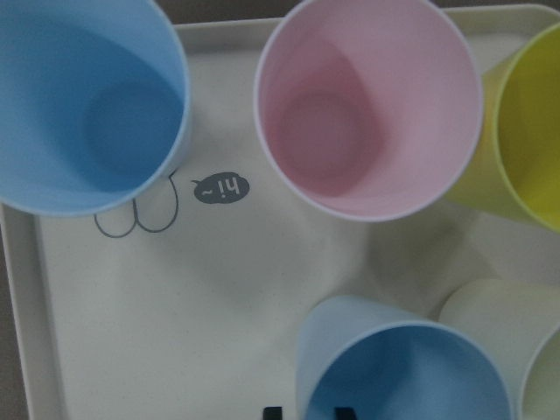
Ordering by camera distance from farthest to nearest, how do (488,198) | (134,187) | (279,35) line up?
(134,187) → (488,198) → (279,35)

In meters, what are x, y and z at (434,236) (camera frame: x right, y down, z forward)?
(0.084, 0.013, 0.223)

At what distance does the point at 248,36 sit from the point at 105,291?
14.7cm

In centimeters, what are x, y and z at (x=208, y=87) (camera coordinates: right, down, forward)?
(-3.6, -6.3, 20.7)

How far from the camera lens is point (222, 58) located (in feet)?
0.68

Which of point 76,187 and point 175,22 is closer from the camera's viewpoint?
point 76,187

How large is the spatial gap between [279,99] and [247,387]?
14.9 cm

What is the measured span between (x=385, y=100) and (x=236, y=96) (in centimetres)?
7.4

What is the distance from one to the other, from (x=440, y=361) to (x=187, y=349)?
123mm

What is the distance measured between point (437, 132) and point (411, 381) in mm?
118

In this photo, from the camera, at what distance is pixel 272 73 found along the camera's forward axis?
0.502 ft

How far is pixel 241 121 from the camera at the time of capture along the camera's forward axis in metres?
0.21

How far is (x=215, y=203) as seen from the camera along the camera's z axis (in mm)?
210

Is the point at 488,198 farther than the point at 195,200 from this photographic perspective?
No

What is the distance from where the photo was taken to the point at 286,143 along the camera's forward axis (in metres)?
0.21

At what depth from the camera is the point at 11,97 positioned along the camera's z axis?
0.15m

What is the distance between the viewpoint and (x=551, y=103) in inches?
7.41

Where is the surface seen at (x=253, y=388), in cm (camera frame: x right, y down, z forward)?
(-1.4, 9.3, 21.6)

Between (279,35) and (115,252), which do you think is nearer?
(279,35)

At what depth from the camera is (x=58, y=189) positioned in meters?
0.15

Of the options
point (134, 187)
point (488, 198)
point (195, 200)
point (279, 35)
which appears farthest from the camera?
point (195, 200)

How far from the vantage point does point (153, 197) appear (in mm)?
207

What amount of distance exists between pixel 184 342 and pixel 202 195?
0.252 feet
